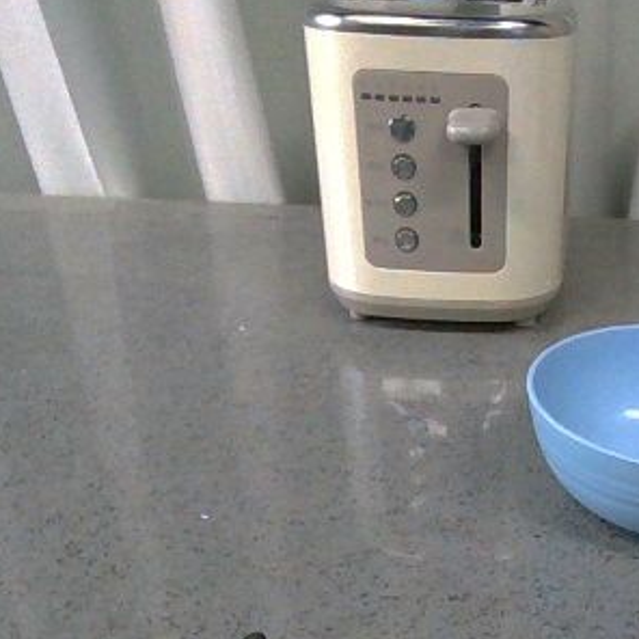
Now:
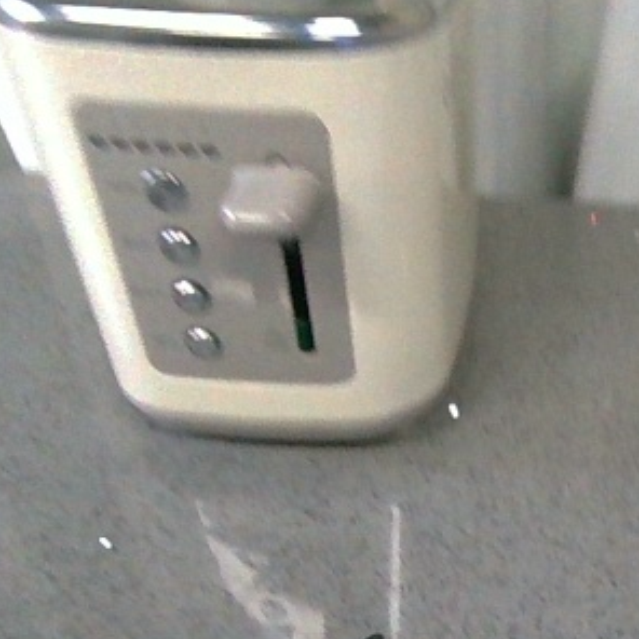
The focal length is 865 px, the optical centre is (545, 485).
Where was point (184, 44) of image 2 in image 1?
[428, 34]
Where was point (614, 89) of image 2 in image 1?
out of view
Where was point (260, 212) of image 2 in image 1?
[470, 127]
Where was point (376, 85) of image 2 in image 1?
[538, 60]
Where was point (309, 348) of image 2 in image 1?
[477, 243]
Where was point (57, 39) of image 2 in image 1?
[349, 34]
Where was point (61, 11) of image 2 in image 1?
[353, 18]
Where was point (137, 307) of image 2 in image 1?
[365, 215]
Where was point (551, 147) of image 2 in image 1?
[613, 181]
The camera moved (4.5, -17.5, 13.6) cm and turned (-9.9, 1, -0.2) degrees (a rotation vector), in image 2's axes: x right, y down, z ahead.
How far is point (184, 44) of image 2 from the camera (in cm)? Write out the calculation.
In image 1: (428, 34)
Lens distortion: small
Without the rotation = (428, 34) rotated by (9.9, -1, 0.2) degrees = (400, -179)
Disparity in y = -179 - 44 = -223 px
Pixels from centre = -179 - 485 = -664 px
Depth = (focal length * move down - pixels from centre * move ahead) / disparity = (865 * (-17.5) - (-664) * 13.6) / (-223) = (-15137.5 - (-9030.4)) / (-223) = -6107.1 / (-223) = 27.4 cm
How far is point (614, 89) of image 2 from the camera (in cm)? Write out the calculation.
In image 1: out of view, so can't triangulate
Depth by eye: about 53.9 cm
